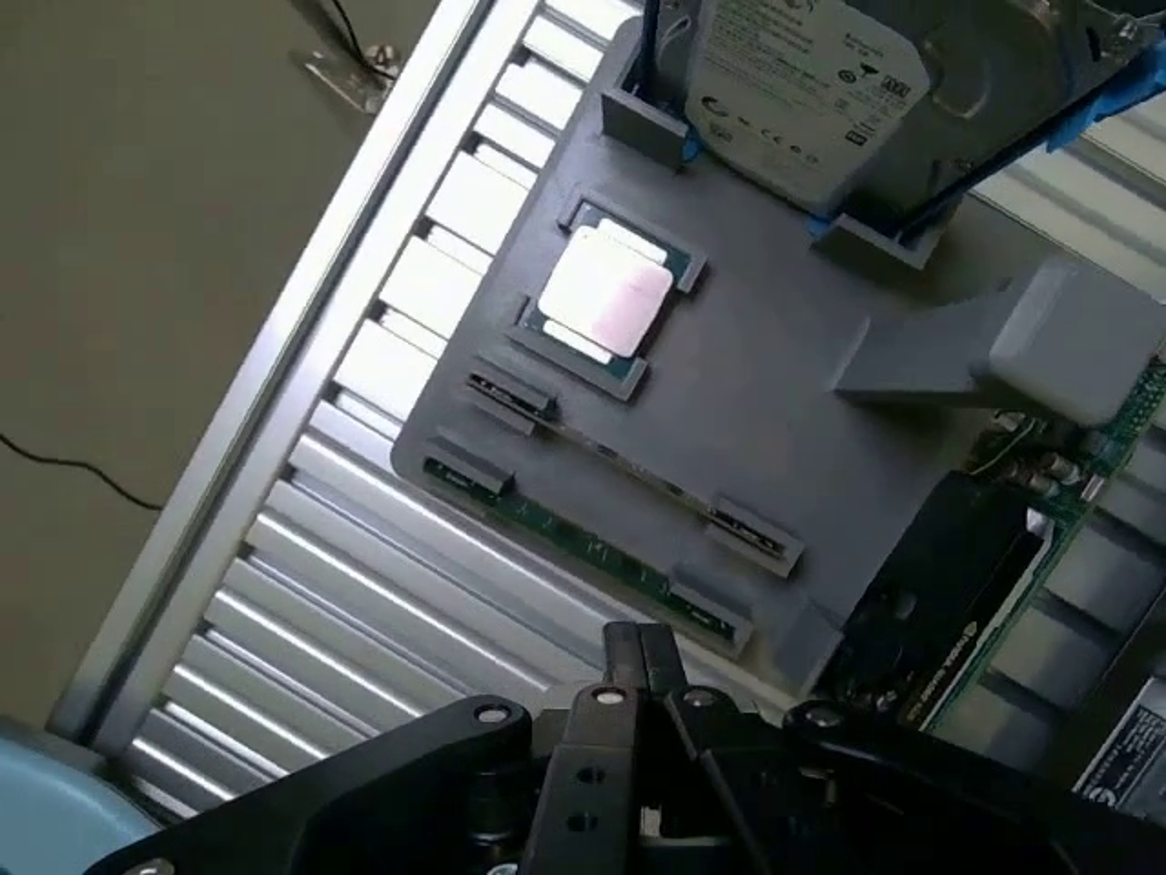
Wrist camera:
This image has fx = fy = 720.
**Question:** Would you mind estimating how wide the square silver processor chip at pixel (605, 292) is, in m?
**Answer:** About 0.042m.

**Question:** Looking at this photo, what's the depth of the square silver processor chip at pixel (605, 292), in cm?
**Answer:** About 27.4cm.

